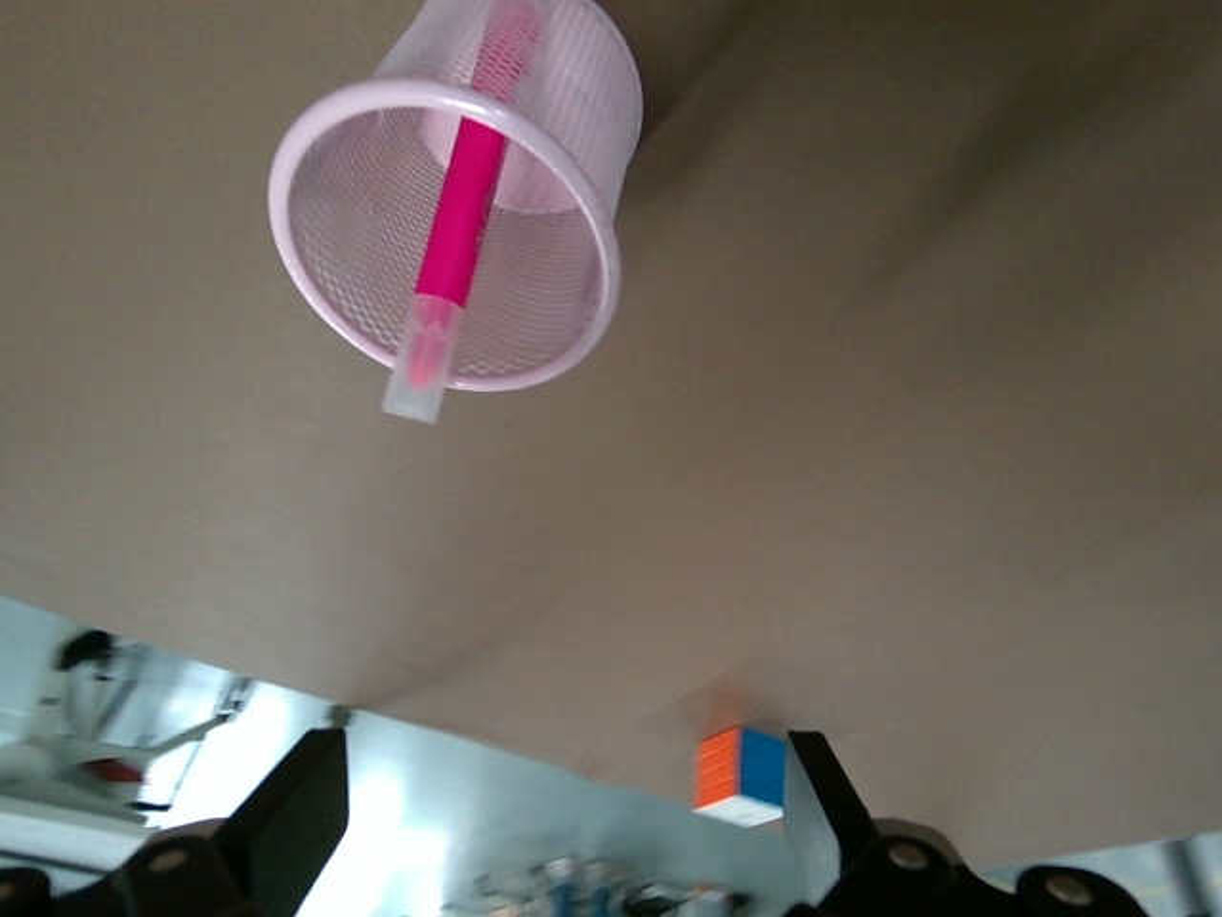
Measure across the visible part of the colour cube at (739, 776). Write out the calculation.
Actual size ≈ 9.0 cm
Edge pixels: (737, 823), (743, 728)
Size in pixels = sqrt((743 - 737)^2 + (823 - 728)^2) = 95 px
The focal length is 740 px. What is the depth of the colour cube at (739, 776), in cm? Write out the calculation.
Distance = focal length * actual size / size in pixels = 740 * 9.0 / 95 = 70.1 cm
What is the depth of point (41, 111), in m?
0.263
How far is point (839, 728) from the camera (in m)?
0.653
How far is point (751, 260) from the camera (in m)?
0.283
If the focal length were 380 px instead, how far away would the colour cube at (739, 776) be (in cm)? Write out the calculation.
Distance = focal length * actual size / size in pixels = 380 * 9.0 / 95 = 36.0 cm
